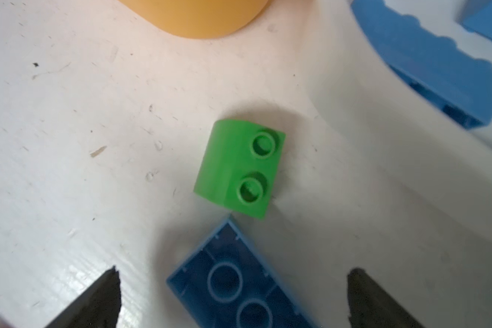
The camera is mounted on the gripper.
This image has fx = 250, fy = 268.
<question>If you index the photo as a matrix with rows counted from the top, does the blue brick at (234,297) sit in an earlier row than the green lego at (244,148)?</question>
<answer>no</answer>
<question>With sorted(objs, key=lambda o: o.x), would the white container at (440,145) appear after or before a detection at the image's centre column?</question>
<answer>after</answer>
